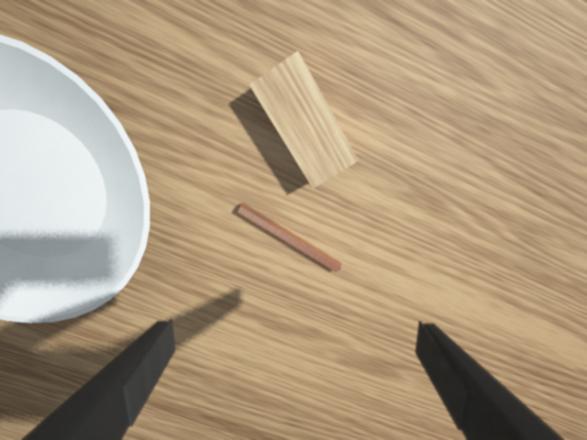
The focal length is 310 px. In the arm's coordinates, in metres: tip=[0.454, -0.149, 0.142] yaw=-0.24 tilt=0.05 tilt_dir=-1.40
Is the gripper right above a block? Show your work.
Block: pixel (304, 120)
Going straight down, the gripper lands at: (292, 234)
Gap right in the image ≈ 0.005 m
Gap up in the image ≈ 0.066 m
Image right, in the arm's axes = (cos(yaw), sin(yaw)) = (cos(-0.24), sin(-0.24)) = (0.971, -0.238)
Image up, in the arm's axes = (-sin(yaw), cos(yaw)) = (0.238, 0.971)
Move = gap right * image right + gap up * image up = 0.005 * (0.971, -0.238) + 0.066 * (0.238, 0.971) = (0.021, 0.063) m
New position = tip + move = (0.454, -0.149) + (0.021, 0.063) = (0.475, -0.086) m
Length of the move = sqrt(0.021^2 + 0.063^2) = 0.066 m
Lined up (within 0.02 m)? 0.066 >= 0.02, so no
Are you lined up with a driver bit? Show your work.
Driver bit: pixel (289, 237)
Going straight down, the gripper lands at: (292, 234)
Gap right in the image ≈ -0.002 m
Gap up in the image ≈ -0.001 m
Image right, in the arm's axes = (cos(yaw), sin(yaw)) = (cos(-0.24), sin(-0.24)) = (0.971, -0.238)
Image up, in the arm's axes = (-sin(yaw), cos(yaw)) = (0.238, 0.971)
Move = gap right * image right + gap up * image up = -0.002 * (0.971, -0.238) + (-0.001) * (0.238, 0.971) = (-0.002, 0.000) m
New position = tip + move = (0.454, -0.149) + (-0.002, 0.000) = (0.452, -0.149) m
Length of the move = sqrt((-0.002)^2 + 0.000^2) = 0.002 m
Lined up (within 0.02 m)? 0.002 < 0.02, so yes
